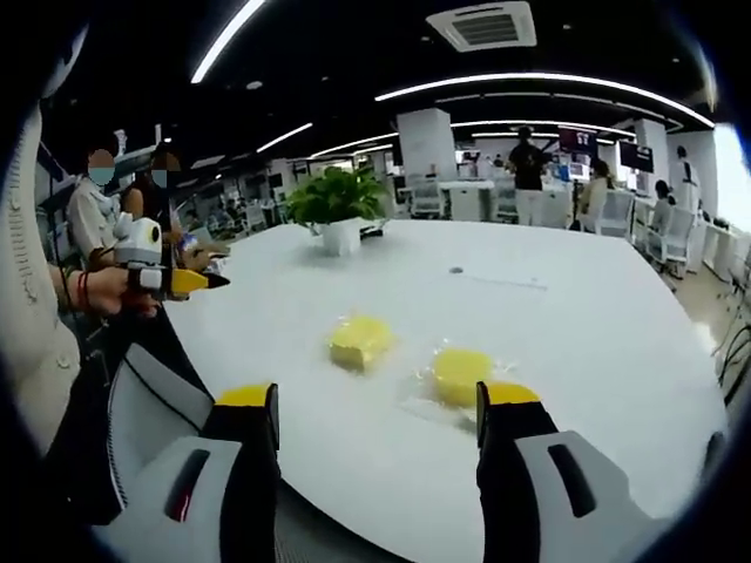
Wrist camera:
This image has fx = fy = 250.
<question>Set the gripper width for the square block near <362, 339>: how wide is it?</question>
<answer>3.6 inches</answer>
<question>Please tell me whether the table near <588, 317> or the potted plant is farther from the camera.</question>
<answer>The potted plant</answer>
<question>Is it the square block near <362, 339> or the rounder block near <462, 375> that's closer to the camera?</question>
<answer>The rounder block</answer>
